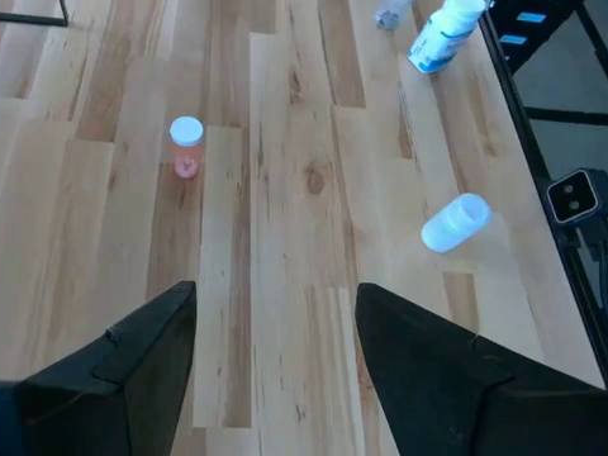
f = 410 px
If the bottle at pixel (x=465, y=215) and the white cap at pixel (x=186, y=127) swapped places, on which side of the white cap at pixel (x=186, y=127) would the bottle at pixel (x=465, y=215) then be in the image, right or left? left
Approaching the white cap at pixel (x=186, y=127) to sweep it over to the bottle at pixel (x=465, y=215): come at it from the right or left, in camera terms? left
